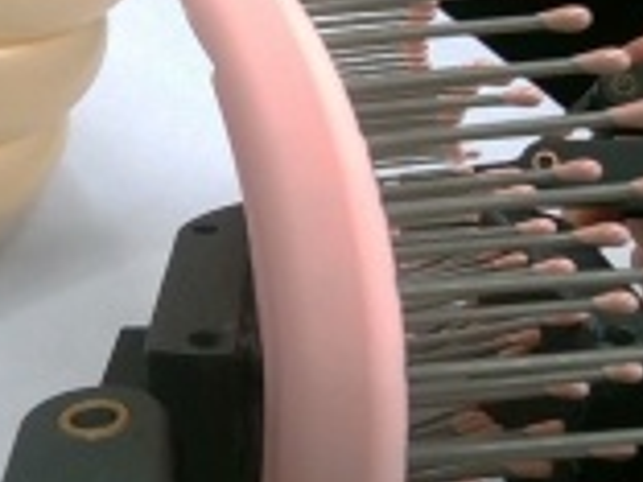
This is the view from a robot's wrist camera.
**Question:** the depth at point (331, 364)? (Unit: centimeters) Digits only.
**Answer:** 6.8

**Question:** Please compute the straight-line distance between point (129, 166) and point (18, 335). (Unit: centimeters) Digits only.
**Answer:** 8.6

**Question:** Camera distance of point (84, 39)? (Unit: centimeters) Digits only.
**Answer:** 21.7

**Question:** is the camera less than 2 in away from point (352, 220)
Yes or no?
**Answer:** No.

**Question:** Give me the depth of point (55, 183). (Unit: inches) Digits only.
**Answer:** 10.7

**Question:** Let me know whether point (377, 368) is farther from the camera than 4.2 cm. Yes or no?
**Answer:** Yes.

